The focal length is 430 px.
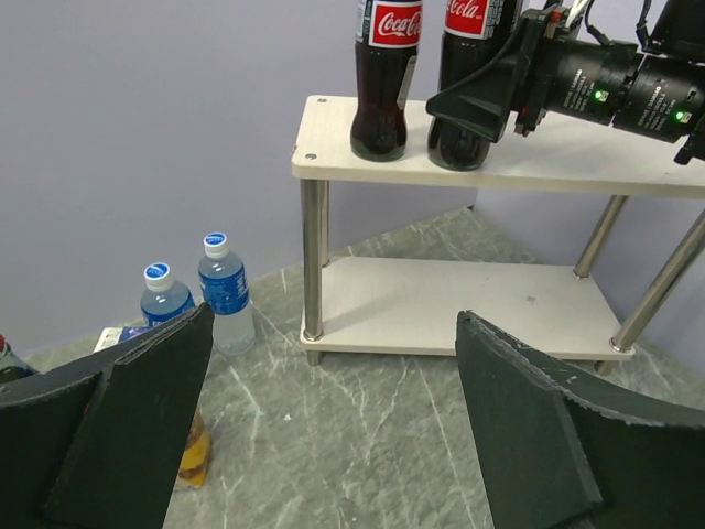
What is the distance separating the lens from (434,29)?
2.315ft

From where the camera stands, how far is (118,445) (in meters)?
0.090

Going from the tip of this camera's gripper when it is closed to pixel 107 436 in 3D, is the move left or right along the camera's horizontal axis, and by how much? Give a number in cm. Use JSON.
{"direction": "left", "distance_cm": 4.3}

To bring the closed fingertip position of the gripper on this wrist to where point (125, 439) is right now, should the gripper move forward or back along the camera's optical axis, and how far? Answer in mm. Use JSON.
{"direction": "back", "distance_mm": 57}

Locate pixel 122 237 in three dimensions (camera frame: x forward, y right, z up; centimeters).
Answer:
(63.9, -34.0, 4.4)

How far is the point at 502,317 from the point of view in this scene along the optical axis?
67.9cm

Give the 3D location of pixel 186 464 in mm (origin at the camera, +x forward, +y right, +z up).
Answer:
(492, -189, -227)

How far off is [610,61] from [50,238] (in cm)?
67.5

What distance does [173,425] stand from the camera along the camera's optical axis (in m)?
0.117

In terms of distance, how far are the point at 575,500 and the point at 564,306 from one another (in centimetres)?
70.5

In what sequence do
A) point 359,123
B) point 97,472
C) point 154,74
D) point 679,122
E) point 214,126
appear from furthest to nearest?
point 214,126 → point 154,74 → point 359,123 → point 679,122 → point 97,472

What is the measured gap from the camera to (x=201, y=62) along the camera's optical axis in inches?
22.06

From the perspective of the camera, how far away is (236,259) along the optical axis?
598 mm

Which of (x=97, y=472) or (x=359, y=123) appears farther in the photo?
(x=359, y=123)

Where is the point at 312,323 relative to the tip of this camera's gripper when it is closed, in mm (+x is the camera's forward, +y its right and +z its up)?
(461, -49, -62)

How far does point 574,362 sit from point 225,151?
645 mm

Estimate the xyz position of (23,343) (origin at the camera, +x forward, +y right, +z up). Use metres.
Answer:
(0.649, -0.499, -0.116)

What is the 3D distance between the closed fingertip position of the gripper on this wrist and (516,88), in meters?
0.291

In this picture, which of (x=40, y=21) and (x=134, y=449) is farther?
(x=40, y=21)

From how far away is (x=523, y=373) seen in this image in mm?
92

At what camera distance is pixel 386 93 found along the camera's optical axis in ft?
1.324

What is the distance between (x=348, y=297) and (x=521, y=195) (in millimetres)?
482

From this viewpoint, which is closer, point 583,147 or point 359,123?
point 359,123

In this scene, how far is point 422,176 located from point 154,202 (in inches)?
16.16

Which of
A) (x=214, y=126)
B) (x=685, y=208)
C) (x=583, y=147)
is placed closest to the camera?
(x=583, y=147)

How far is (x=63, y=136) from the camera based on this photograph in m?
0.527

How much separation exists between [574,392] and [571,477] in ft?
0.048
